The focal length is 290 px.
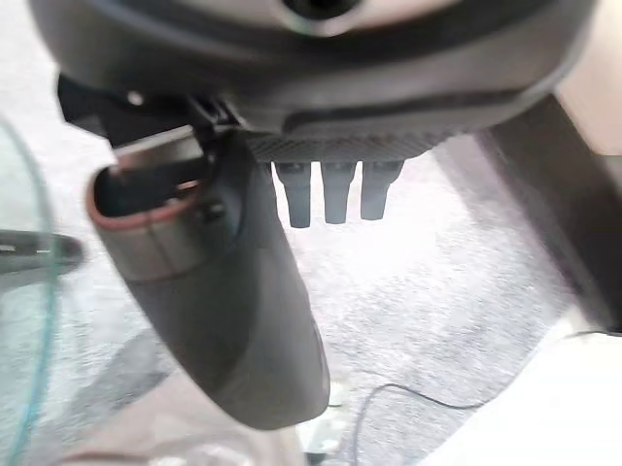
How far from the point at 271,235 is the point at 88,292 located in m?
0.580

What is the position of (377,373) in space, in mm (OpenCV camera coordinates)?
(127, 242, 548)

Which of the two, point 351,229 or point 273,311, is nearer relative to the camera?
point 273,311

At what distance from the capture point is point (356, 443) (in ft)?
1.688

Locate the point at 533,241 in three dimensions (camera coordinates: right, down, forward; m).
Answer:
(0.499, -0.006, 0.654)

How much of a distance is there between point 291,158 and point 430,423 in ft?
2.057

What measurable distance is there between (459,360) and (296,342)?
611 mm

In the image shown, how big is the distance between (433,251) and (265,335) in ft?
2.014

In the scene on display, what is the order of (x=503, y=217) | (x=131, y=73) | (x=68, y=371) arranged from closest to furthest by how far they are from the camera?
(x=131, y=73) < (x=68, y=371) < (x=503, y=217)

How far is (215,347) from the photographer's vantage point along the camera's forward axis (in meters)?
0.069

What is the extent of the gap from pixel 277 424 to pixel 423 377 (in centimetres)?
55.3

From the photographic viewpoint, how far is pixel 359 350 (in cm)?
55.1

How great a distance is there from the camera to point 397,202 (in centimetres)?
63.2

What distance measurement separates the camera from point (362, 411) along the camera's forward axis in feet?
1.735

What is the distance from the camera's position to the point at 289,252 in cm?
7.3

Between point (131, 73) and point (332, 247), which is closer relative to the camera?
point (131, 73)

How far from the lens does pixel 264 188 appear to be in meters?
0.064

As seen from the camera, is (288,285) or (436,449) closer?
(288,285)

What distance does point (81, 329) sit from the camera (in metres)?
0.491

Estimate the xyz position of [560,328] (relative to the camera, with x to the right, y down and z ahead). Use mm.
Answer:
(526, 178, 613)

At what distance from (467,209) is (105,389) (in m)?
0.771

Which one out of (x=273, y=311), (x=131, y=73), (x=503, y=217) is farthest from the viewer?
(x=503, y=217)

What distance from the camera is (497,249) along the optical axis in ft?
2.101
